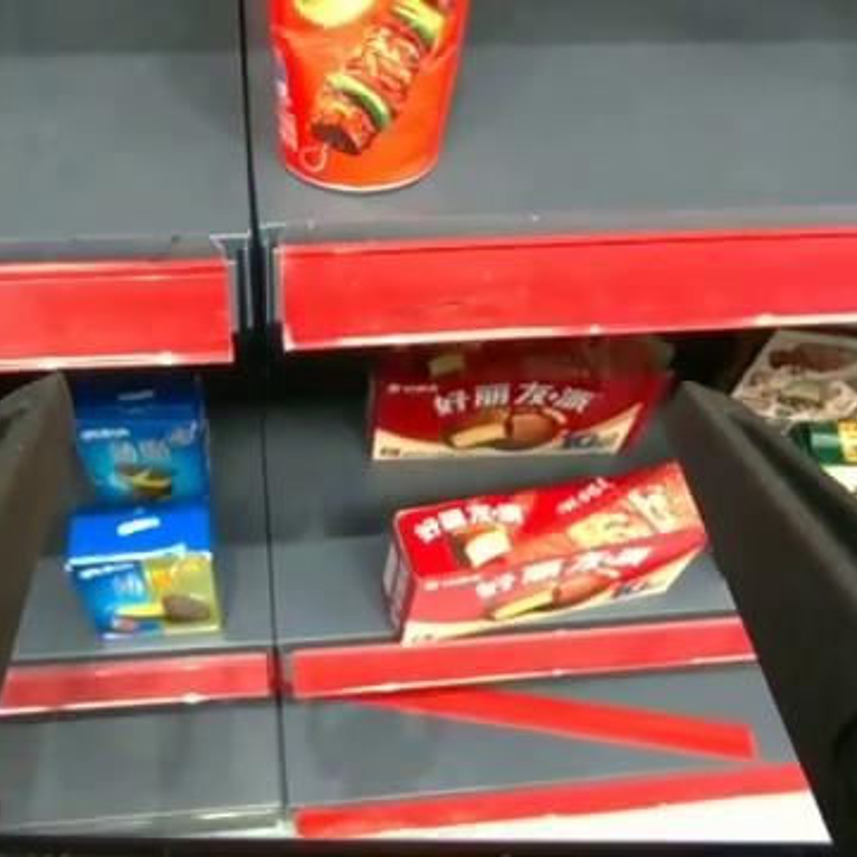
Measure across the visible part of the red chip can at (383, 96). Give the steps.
Actual size: about 6.4 cm
Endpoints: (277, 96), (448, 96)
Size in the image = 448 - 277 = 171 px
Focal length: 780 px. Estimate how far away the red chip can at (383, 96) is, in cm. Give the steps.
Depth = focal length * actual size / size in the image = 780 * 6.4 / 171 = 29.2 cm
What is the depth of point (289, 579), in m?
0.65
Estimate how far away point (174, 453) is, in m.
0.61
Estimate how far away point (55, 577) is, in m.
0.63
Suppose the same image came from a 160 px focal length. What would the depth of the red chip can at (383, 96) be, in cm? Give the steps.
Depth = focal length * actual size / size in the image = 160 * 6.4 / 171 = 6.0 cm
